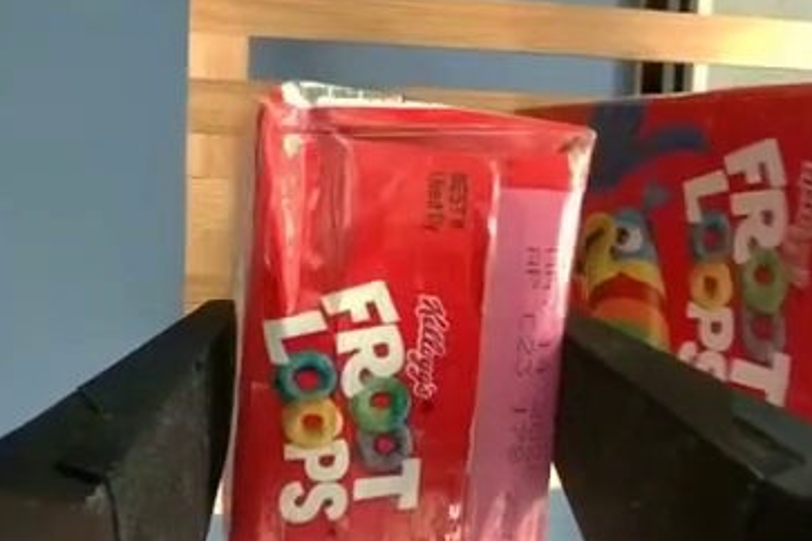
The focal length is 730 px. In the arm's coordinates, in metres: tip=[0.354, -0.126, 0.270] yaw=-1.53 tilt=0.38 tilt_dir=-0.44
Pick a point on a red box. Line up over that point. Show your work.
Red box: pixel (392, 182)
Spot straight below the gripper: (396, 344)
Offset right in the picture ≈ -0.007 m
Offset up in the picture ≈ 0.023 m
Picture right, in the arm's axes = (cos(yaw), sin(yaw)) = (cos(-1.53), sin(-1.53)) = (0.041, -0.999)
Picture up, in the arm's axes = (-sin(yaw), cos(yaw)) = (0.999, 0.041)
Move = offset right · picture right + offset up · picture up = -0.007 · (0.041, -0.999) + 0.023 · (0.999, 0.041) = (0.023, 0.008) m
Target = tip + move = (0.354, -0.126) + (0.023, 0.008) = (0.377, -0.118) m
Distance to move = √(0.023² + 0.008²) = 0.024 m
Lined up before moving (within 0.02 m)? 0.024 ≥ 0.02, so no
